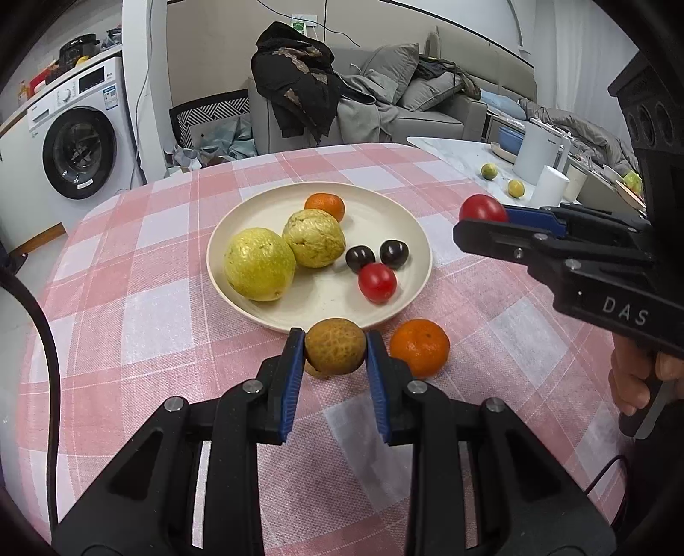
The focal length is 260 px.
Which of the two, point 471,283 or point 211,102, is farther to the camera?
point 211,102

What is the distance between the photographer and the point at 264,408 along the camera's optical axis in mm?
74

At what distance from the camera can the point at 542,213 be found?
116mm

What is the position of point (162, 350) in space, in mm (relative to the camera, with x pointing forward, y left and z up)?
(162, 131, -63)

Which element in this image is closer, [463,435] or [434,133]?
[463,435]

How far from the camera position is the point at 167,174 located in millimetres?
1024

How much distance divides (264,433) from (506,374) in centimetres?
18.4

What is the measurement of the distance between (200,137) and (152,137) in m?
0.55

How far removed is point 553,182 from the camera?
0.47 metres

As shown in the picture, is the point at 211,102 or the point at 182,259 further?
the point at 211,102

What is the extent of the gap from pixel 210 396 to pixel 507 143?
1176 mm

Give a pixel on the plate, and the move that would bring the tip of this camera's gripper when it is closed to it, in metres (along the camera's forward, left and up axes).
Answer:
(411,231), offset (0.117, -0.075, 0.070)

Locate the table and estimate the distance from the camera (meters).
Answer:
(150,325), 0.176 meters

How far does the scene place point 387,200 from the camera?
27.1 centimetres

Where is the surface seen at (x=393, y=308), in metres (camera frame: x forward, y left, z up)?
(0.192, -0.044, -0.030)

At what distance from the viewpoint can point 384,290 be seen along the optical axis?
0.19 meters

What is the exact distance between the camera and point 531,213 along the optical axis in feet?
0.40

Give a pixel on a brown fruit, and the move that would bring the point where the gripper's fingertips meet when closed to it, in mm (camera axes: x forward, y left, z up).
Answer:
[336, 352], offset (-23, -1, -1)

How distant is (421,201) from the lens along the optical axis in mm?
328

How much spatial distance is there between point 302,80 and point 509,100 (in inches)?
75.12
